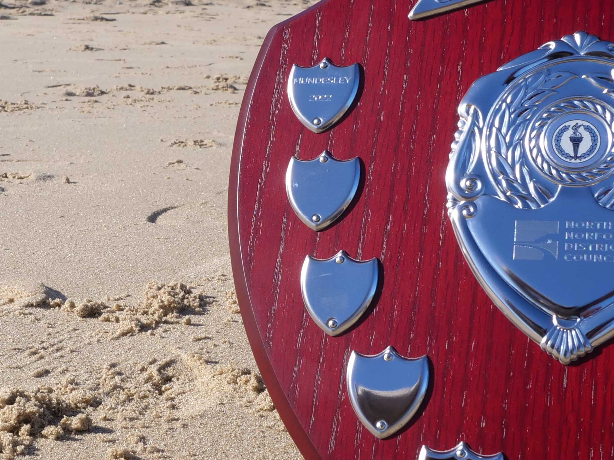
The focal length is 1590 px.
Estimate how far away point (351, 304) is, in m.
0.709
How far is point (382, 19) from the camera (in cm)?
72.5
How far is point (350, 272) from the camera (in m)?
0.711
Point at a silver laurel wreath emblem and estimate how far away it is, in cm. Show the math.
Pixel: (576, 190)
Edges: (559, 359), (592, 37)
Size in pixels = √((592 − 559)² + (359 − 37)²) = 324 px
Actual size ≈ 14.2 cm
Depth = focal length × actual size ÷ size in pixels = 1590 × 14.2 ÷ 324 = 69.7 cm
